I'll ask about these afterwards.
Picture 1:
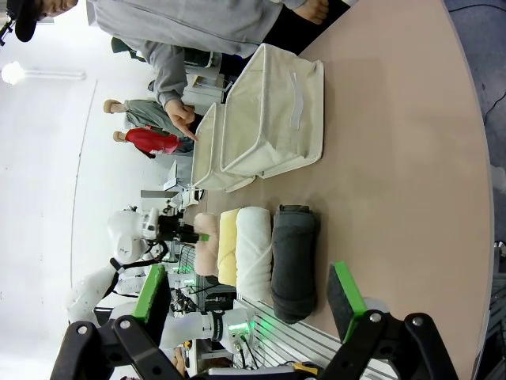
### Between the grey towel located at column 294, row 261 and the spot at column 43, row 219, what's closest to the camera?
The grey towel located at column 294, row 261.

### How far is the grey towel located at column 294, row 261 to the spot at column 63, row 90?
6.32 m.

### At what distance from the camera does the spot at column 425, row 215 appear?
0.31 m.

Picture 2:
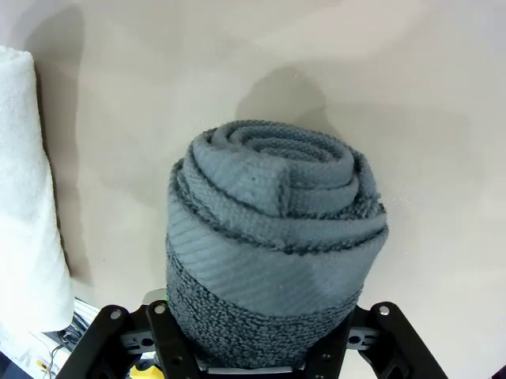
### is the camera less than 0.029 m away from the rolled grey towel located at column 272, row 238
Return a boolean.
False

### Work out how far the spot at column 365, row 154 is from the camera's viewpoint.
0.12 m.

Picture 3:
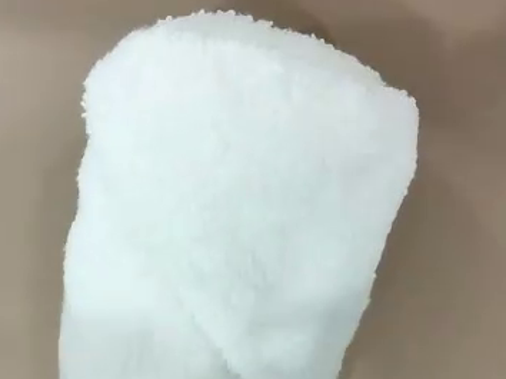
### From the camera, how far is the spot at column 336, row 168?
0.10 m.

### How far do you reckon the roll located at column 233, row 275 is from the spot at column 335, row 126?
0.04 m.

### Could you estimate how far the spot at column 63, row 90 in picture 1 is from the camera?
4.78 m.

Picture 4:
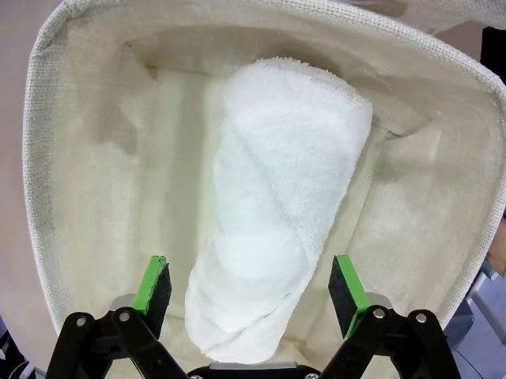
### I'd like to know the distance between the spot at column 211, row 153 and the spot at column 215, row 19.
0.11 m.

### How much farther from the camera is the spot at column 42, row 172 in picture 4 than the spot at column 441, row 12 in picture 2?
0.02 m.

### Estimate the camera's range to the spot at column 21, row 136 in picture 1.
4.27 m.

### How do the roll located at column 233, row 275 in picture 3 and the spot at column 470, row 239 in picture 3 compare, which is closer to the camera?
The roll located at column 233, row 275 in picture 3.

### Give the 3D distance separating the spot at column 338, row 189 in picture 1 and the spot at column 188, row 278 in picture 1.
2.00 m.

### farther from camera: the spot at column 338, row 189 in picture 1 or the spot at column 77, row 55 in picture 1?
The spot at column 77, row 55 in picture 1.

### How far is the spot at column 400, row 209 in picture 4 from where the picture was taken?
0.18 m.

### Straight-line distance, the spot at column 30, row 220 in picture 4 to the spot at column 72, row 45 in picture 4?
0.09 m.

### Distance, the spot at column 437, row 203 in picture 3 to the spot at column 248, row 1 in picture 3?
0.09 m.

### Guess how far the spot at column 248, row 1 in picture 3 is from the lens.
0.16 m.

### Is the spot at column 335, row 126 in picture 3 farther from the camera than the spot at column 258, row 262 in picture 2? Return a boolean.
True

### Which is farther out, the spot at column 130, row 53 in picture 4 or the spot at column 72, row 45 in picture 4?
The spot at column 130, row 53 in picture 4.

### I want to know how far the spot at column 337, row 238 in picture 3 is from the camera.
0.11 m.

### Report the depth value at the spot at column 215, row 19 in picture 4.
0.11 m.

